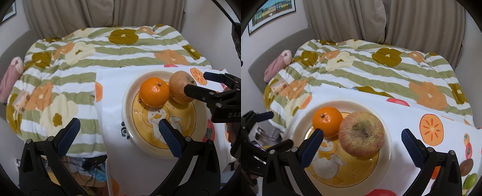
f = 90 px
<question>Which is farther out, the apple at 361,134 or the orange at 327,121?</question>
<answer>The orange</answer>
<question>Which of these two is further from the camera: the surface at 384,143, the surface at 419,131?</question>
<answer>The surface at 419,131</answer>
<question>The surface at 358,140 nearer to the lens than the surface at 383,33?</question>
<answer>Yes</answer>
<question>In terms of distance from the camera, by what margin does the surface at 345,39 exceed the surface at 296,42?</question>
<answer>29.7 cm</answer>
